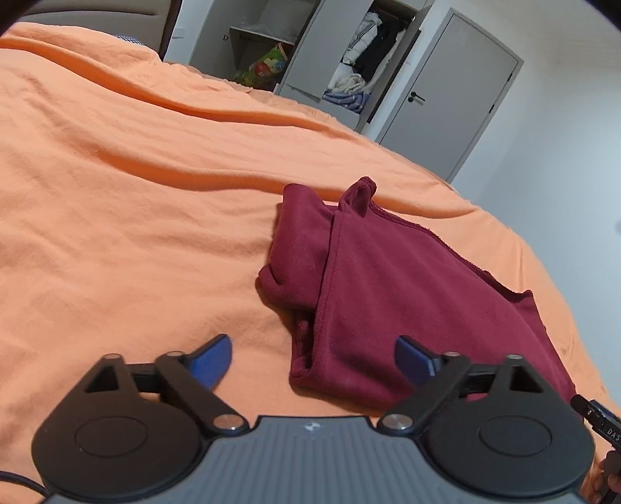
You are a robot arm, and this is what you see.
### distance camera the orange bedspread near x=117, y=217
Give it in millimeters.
~180 mm

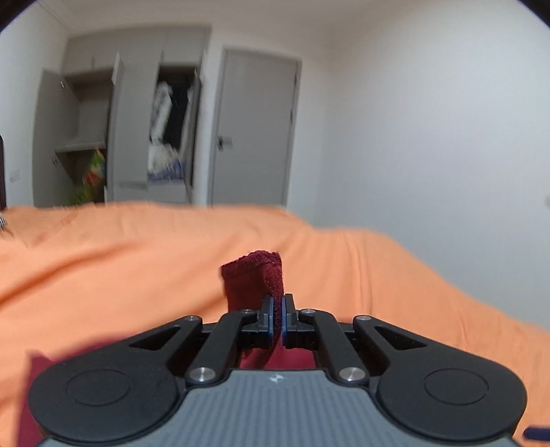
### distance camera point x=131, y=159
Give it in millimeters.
~2208 mm

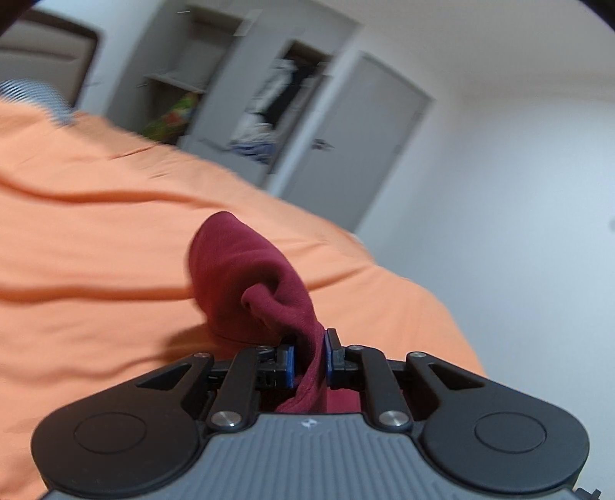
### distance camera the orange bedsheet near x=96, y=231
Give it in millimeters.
~323 mm

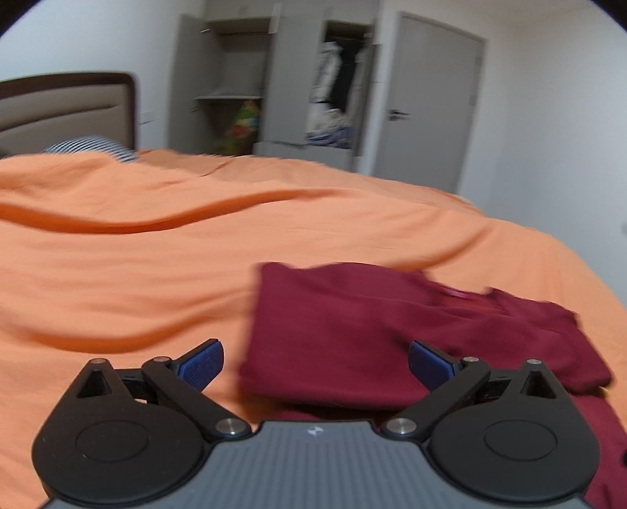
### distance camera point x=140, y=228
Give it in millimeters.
~369 mm

